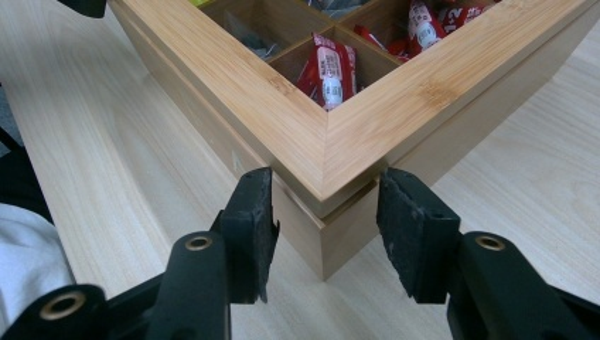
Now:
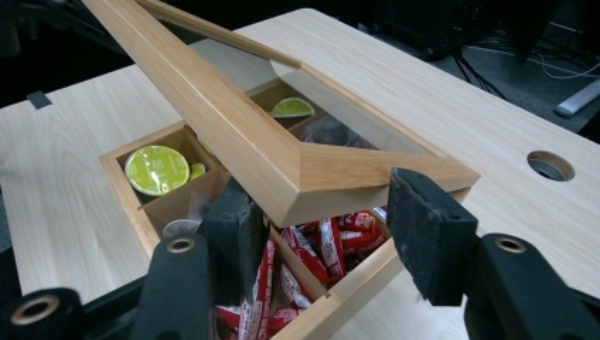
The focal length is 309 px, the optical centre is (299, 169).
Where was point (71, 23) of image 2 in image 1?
moved
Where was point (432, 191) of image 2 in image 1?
on the gripper
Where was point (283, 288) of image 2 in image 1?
hidden
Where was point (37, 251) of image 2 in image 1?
[45, 126]
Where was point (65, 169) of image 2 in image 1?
[66, 45]
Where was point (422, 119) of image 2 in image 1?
out of view
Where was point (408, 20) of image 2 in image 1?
out of view
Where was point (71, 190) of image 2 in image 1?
[76, 65]
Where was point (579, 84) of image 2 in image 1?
out of view
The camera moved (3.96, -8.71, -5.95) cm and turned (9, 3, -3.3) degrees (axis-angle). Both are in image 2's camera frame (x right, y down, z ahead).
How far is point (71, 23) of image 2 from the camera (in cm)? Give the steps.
Match in image 1: it moved, so can't triangulate
Depth ≈ 19.6 cm
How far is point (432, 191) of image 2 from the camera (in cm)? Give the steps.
Match in image 1: it moves with the camera, so can't triangulate
Depth ≈ 8.2 cm
